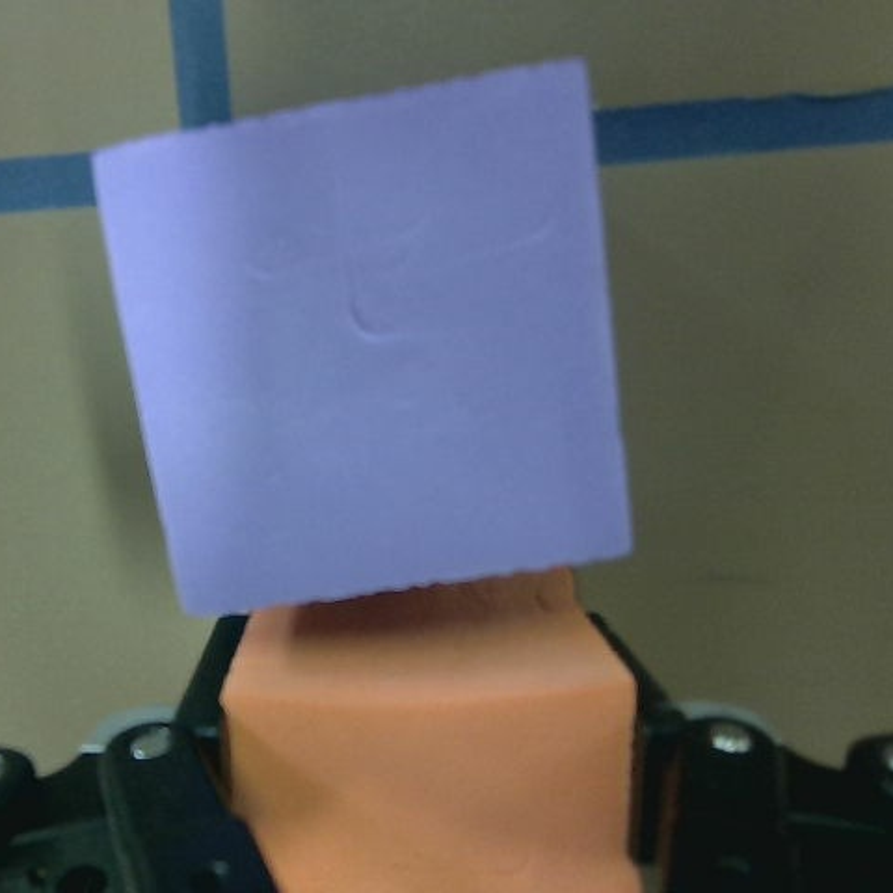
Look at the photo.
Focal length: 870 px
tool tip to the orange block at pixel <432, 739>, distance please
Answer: 45 mm away.
